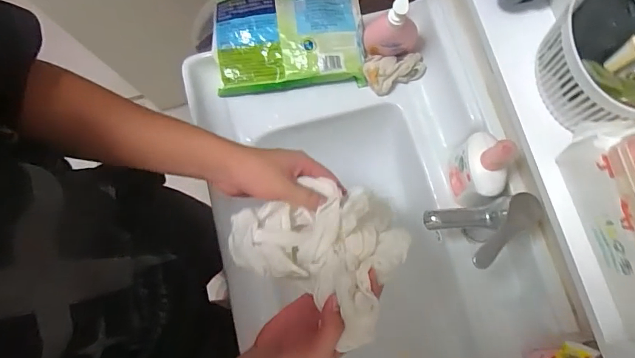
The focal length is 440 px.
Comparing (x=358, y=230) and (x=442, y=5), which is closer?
(x=358, y=230)

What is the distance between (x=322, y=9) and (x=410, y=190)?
1.193ft

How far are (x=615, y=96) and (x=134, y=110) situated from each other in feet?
1.47

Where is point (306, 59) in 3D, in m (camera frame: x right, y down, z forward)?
(-0.017, -0.200, 0.727)

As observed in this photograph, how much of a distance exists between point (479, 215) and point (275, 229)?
11.36 inches

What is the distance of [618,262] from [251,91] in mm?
591

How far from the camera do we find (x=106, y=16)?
2.745 feet

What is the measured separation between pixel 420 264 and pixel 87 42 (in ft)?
2.37

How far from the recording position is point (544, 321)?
636 millimetres

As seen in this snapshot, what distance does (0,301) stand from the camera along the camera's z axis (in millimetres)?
311

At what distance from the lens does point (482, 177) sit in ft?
2.00

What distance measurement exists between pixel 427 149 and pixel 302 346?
16.86 inches

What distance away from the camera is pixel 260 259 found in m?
0.49

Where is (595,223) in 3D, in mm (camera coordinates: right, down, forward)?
(220, 35, 330)

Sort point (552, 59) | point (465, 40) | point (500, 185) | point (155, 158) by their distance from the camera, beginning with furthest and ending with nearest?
point (465, 40) > point (500, 185) > point (155, 158) > point (552, 59)

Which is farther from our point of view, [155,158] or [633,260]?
[155,158]

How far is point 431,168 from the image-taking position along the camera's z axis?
754mm

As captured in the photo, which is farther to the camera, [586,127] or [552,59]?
[552,59]

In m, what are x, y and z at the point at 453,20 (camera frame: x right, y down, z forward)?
(0.232, -0.272, 0.711)

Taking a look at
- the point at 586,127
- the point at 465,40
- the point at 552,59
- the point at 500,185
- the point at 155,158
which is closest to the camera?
the point at 586,127

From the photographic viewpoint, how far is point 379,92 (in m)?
0.75

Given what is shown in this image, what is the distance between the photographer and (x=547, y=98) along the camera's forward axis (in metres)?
0.37

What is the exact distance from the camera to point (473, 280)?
0.71 meters
